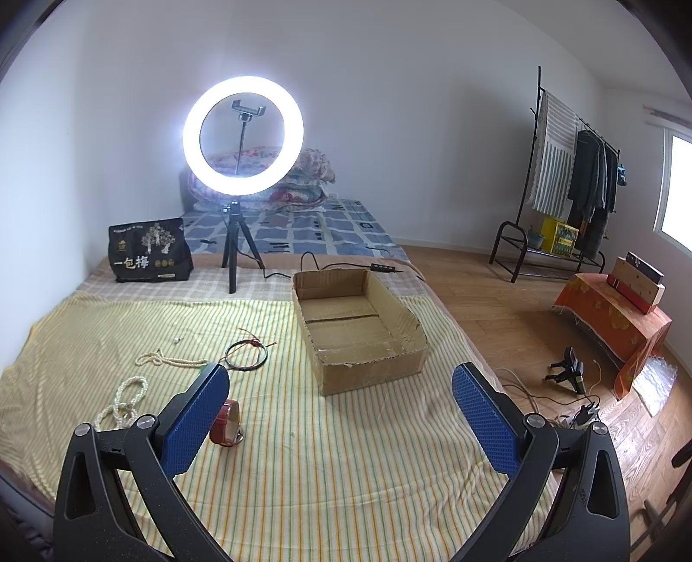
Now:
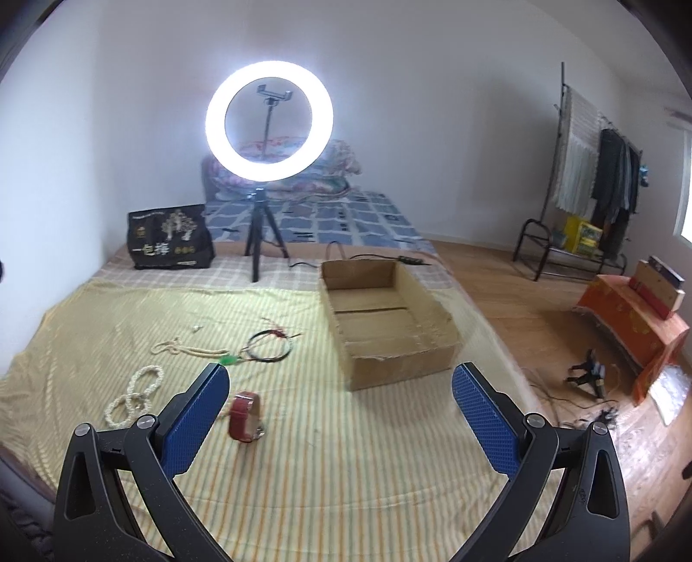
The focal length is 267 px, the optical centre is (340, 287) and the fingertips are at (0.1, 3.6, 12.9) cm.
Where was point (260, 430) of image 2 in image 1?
[240, 435]
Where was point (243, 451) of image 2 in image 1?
[224, 455]
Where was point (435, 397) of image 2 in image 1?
[405, 400]
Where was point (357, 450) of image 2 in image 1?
[331, 452]
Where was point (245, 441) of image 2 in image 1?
[227, 445]
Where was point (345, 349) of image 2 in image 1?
[316, 357]
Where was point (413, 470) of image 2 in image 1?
[385, 470]
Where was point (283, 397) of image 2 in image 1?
[259, 404]
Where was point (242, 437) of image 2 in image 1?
[223, 442]
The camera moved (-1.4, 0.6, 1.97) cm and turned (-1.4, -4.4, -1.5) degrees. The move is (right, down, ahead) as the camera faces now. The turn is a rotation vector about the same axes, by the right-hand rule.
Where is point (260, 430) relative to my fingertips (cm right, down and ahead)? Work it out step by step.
Same point in image 1: (240, 435)
Lens distortion: too large to triangulate
Depth by eye ≈ 26.6 cm
Right of the camera ≈ -9.3 cm
Down from the camera ≈ 16.6 cm
From the fingertips = (right, down, depth) - fingertips = (-9.3, 16.6, 26.6) - (0.1, 3.6, 12.9) = (-9.4, 13.0, 13.7) cm
Would the fingertips close on that exact spot? no
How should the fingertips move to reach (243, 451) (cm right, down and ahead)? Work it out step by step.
Same point in image 1: (224, 455)
Lens distortion: too large to triangulate
Depth by eye ≈ 24.0 cm
Right of the camera ≈ -10.8 cm
Down from the camera ≈ 18.2 cm
From the fingertips = (right, down, depth) - fingertips = (-10.8, 18.2, 24.0) - (0.1, 3.6, 12.9) = (-10.9, 14.6, 11.1) cm
Would the fingertips close on that exact spot? no
